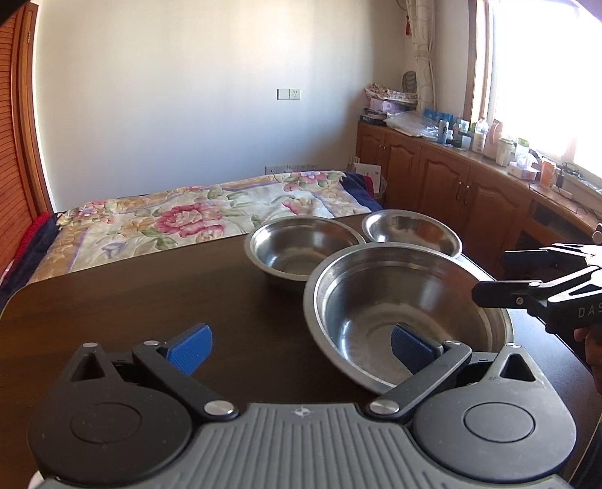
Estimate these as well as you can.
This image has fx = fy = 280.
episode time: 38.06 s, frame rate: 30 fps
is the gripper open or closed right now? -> The gripper is open.
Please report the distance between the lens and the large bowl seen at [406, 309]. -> 268mm.
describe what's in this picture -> A wrist-view gripper faces three shiny metal bowls on a dark wooden table, with a floral-covered bed and a cluttered wooden cabinet by a bright window behind, and another black gripper held at the right.
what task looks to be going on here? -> handling or nesting metal bowls
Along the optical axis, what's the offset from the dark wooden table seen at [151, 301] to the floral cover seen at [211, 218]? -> 740mm.
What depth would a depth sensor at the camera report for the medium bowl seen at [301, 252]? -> 348mm.
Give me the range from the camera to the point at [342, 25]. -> 1565mm.
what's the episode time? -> The episode time is 38.06 s.
